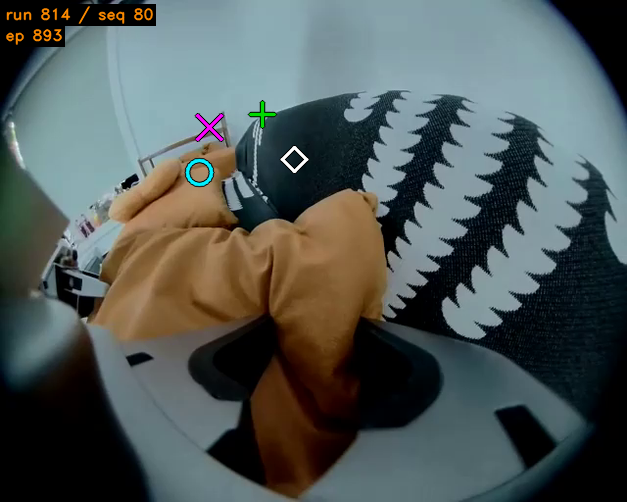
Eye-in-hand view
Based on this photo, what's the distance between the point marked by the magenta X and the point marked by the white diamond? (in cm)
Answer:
132.3 cm
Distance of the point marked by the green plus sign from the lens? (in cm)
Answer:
53.0 cm
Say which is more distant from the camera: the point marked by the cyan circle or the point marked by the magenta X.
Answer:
the point marked by the magenta X
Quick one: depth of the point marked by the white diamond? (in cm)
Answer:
26.7 cm
